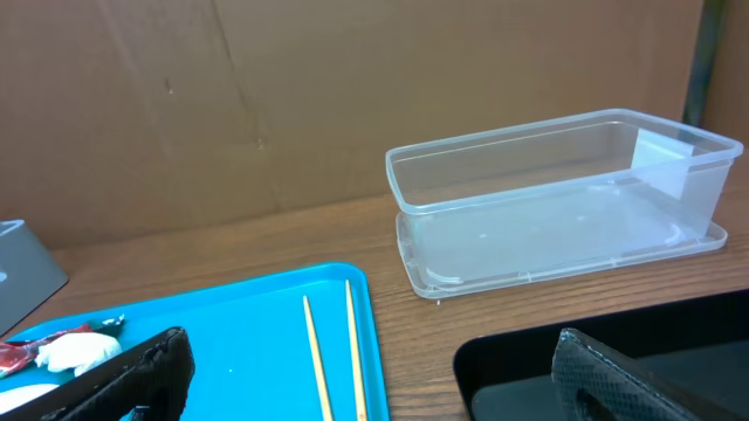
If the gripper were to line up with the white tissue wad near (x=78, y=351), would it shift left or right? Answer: left
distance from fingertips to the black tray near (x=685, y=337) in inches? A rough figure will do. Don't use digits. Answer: twelve inches
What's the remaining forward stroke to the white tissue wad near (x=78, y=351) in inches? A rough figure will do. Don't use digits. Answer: seven inches
